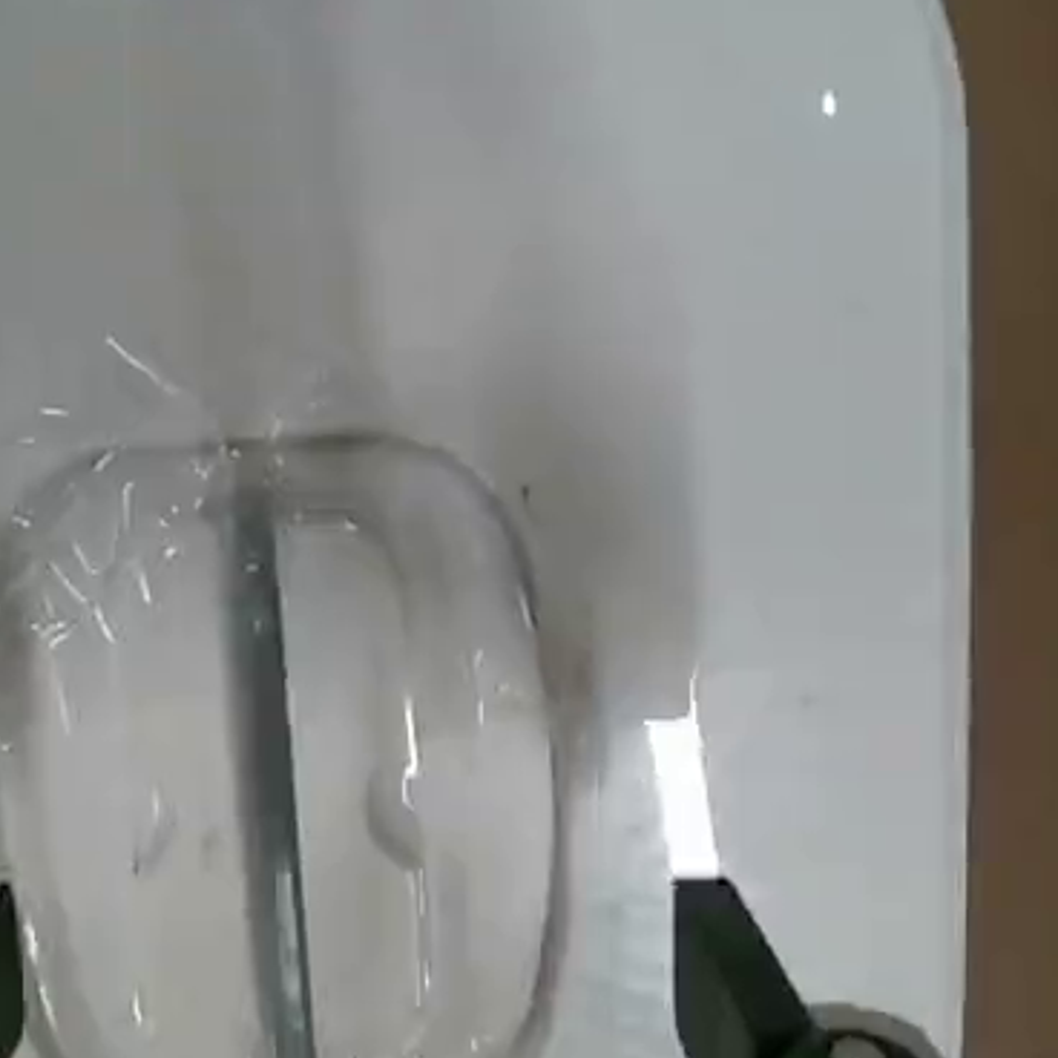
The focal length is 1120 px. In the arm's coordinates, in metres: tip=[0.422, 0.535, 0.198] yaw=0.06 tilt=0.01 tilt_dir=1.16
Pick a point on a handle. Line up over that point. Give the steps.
Handle: pixel (263, 797)
Where the gripper would land: (364, 824)
Gap right in the image: about -0.016 m
Gap up in the image: about 0.005 m
Image right, in the arm's axes = (cos(yaw), sin(yaw)) = (cos(0.06), sin(0.06)) = (0.998, 0.060)
Image up, in the arm's axes = (-sin(yaw), cos(yaw)) = (-0.060, 0.998)
Move = gap right * image right + gap up * image up = -0.016 * (0.998, 0.060) + 0.005 * (-0.060, 0.998) = (-0.016, 0.004) m
Target = tip + move = (0.422, 0.535) + (-0.016, 0.004) = (0.406, 0.539) m
Distance to move = sqrt((-0.016)^2 + 0.004^2) = 0.016 m
Already lined up (within 0.02 m)? 0.016 < 0.02, so yes
